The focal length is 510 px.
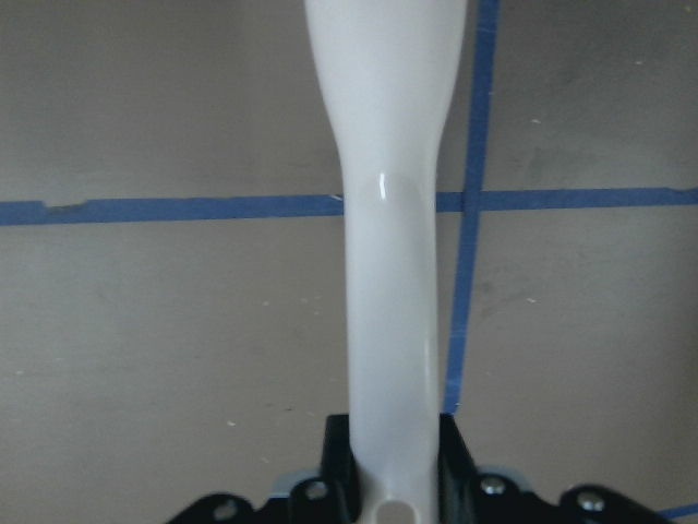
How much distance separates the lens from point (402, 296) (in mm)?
121

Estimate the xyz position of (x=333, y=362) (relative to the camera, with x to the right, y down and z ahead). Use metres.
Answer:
(-0.009, 0.051, 0.261)

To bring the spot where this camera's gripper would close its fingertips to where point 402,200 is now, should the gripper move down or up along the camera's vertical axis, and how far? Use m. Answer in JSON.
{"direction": "up", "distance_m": 0.073}

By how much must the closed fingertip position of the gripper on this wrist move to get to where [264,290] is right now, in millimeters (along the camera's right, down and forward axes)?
(-53, -45, 79)

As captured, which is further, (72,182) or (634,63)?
(634,63)

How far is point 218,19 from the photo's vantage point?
0.197 metres

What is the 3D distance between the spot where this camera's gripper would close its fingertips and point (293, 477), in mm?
140

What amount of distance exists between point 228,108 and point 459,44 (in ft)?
0.379

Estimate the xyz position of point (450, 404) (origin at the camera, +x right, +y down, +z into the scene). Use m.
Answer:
(0.057, 0.080, 0.288)

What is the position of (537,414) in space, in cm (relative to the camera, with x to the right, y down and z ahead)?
(11.3, 9.1, 30.5)

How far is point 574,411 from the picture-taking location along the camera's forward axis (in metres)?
0.311

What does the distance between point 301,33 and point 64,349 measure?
0.566ft

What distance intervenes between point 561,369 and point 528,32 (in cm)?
18.6

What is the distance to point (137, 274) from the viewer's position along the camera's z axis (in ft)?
0.733

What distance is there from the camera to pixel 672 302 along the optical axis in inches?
11.80

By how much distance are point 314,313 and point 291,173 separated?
0.229ft

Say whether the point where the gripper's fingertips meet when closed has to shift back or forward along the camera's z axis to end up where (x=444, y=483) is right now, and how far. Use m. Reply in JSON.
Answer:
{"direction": "back", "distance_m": 0.028}

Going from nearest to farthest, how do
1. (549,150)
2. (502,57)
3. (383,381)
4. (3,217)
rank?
(383,381) → (3,217) → (502,57) → (549,150)

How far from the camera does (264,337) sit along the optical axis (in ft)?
0.811

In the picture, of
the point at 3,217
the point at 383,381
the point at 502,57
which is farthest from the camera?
the point at 502,57

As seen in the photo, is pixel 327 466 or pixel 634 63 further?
pixel 634 63

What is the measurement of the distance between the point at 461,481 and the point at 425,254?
0.054 m

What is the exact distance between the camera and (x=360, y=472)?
12.7 centimetres

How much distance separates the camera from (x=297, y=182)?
225mm

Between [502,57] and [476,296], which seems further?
[476,296]

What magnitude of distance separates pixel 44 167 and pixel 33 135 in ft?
0.041

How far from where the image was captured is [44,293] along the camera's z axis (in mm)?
217
